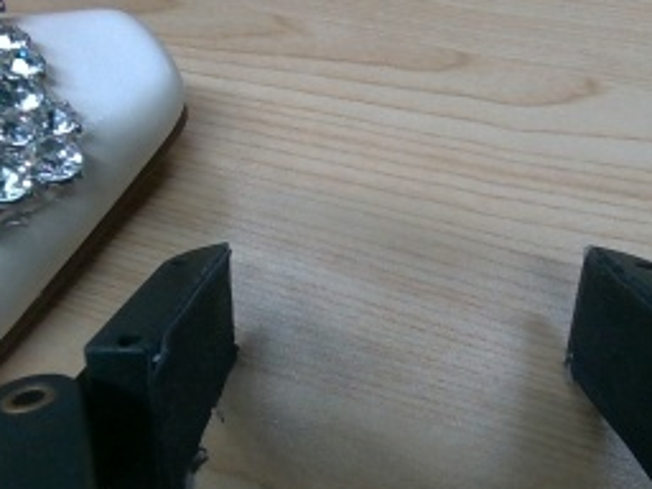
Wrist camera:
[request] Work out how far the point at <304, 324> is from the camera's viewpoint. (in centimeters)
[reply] 11.2 centimeters
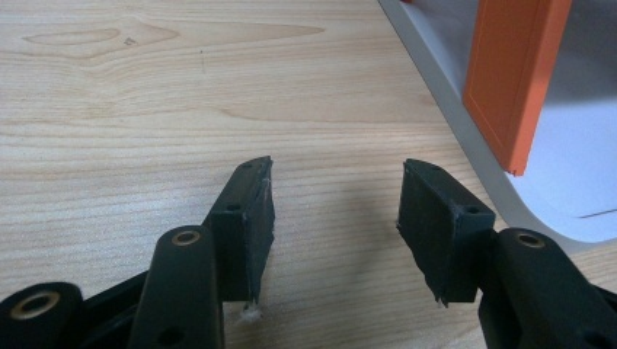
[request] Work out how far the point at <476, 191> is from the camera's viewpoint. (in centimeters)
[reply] 12.9 centimeters
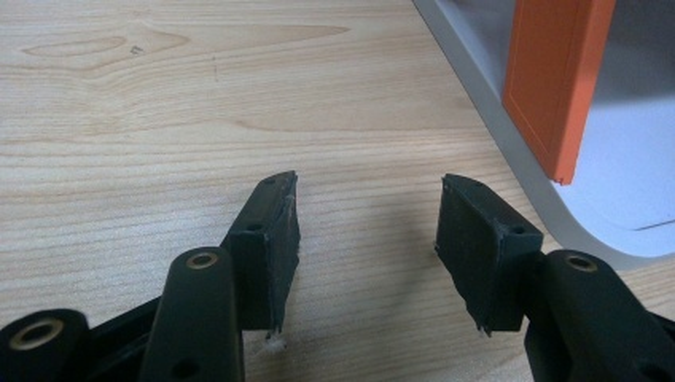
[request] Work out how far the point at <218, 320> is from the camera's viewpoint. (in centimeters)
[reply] 5.4 centimeters
